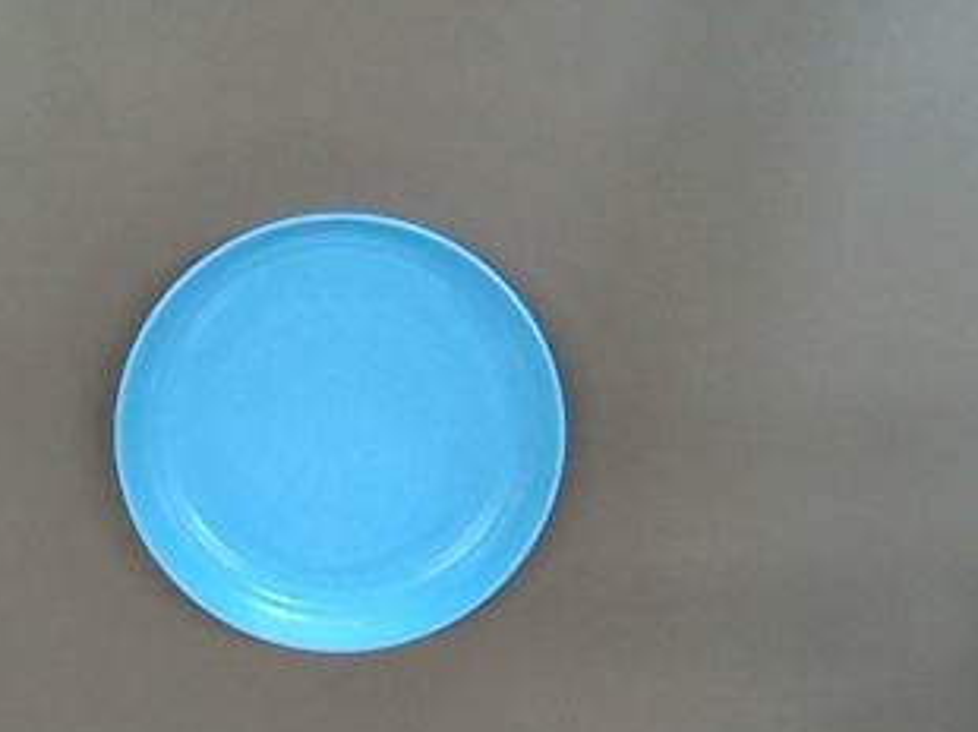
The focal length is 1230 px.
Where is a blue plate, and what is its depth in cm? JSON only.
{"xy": [335, 430], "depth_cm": 55.3}
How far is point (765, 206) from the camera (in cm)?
53.6
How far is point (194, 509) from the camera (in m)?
0.56
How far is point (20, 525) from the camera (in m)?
0.57
